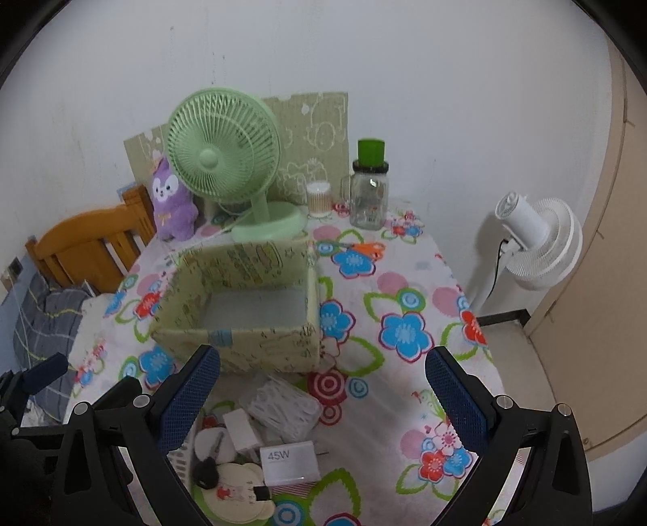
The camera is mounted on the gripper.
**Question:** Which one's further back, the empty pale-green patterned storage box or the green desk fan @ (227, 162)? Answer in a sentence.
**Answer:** That would be the green desk fan.

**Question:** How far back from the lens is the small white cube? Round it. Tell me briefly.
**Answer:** Maybe 0.22 m.

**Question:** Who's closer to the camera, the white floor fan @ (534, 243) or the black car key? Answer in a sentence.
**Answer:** The black car key is the nearer one.

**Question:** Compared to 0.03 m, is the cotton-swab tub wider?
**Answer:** Yes

